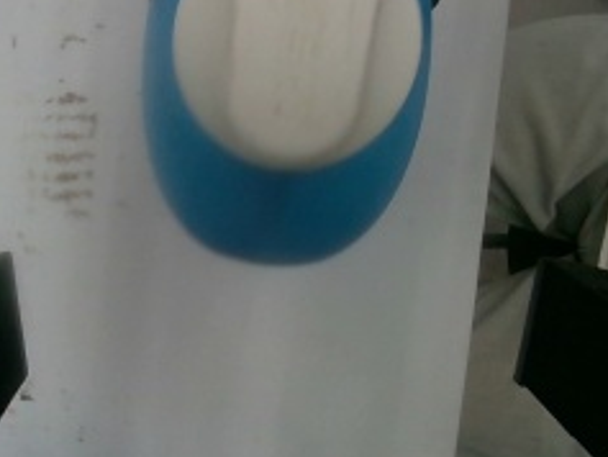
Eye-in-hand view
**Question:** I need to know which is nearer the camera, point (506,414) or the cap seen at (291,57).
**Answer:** The cap seen at (291,57).

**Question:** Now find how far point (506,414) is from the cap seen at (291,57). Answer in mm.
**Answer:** 461 millimeters.

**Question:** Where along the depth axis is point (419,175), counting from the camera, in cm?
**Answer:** 32.6 centimeters.

